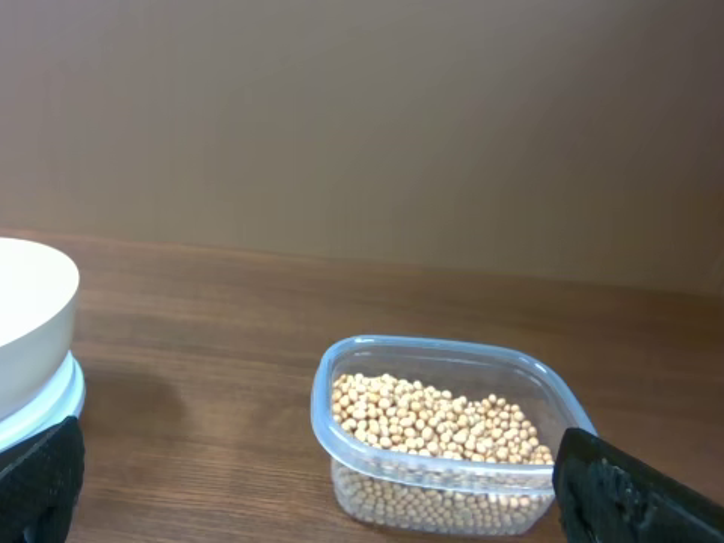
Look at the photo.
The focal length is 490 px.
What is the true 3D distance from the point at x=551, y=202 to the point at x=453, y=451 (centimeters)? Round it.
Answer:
42
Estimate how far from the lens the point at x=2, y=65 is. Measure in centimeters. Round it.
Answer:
51
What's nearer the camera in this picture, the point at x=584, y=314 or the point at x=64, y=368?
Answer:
point at x=64, y=368
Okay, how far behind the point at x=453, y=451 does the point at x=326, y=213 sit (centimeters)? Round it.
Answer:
33
